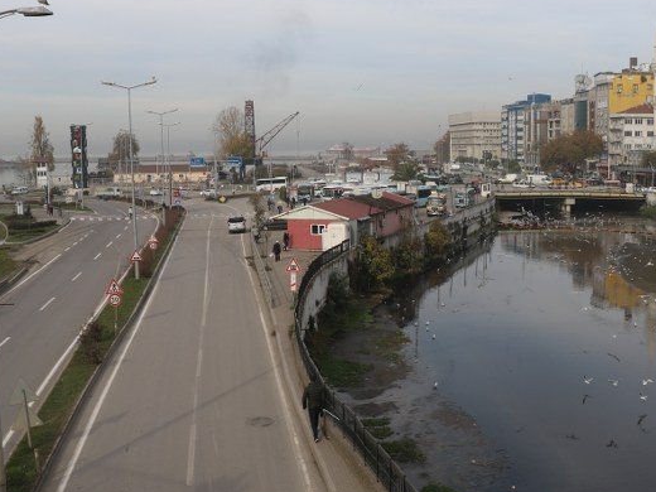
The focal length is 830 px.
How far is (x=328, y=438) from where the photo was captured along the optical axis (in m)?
18.0

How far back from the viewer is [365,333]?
38669 mm

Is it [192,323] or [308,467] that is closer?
[308,467]

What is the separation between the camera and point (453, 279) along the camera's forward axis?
57.9 m

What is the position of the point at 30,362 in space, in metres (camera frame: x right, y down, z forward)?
(-8.83, 3.47, 25.41)

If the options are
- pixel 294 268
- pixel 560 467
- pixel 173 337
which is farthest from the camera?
pixel 294 268

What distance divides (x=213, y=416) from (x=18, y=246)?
3851 cm

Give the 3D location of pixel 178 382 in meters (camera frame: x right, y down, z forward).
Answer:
(-4.01, 3.69, 22.75)

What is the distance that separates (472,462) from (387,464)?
8696 millimetres

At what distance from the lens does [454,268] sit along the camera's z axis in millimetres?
63442

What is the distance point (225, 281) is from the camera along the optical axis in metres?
39.1

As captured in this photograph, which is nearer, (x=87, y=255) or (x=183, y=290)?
(x=183, y=290)

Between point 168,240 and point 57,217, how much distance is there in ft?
88.9

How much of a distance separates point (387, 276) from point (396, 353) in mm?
15513

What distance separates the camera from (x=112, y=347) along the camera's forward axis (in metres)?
26.6

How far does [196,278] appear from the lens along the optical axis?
40421 millimetres

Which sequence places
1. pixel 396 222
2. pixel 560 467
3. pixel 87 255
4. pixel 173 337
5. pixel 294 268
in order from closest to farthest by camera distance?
pixel 560 467 < pixel 173 337 < pixel 294 268 < pixel 87 255 < pixel 396 222

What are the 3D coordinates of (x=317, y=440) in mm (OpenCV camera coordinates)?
(-220, 4137, 17762)

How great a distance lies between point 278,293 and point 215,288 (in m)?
3.81

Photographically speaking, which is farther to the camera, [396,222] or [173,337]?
[396,222]

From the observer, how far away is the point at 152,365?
24738 millimetres

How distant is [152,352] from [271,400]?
21.9 ft

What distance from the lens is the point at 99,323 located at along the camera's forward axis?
28.6 metres
